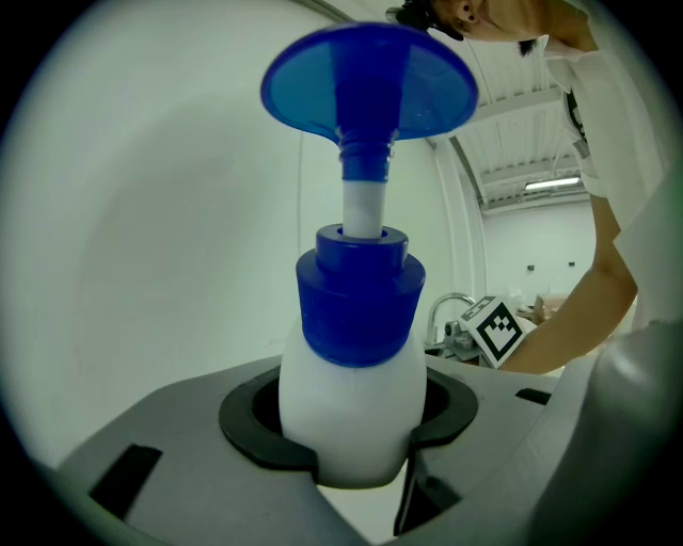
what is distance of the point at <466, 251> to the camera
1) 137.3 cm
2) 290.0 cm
1

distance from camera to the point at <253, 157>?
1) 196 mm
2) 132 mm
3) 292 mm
1

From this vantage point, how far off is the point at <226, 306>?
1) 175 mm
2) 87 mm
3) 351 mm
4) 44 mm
1

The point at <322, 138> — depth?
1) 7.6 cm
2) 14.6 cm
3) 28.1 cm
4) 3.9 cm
3

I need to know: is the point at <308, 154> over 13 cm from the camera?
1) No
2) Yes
2

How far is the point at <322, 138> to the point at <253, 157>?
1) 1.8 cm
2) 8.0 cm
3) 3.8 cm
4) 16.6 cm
4

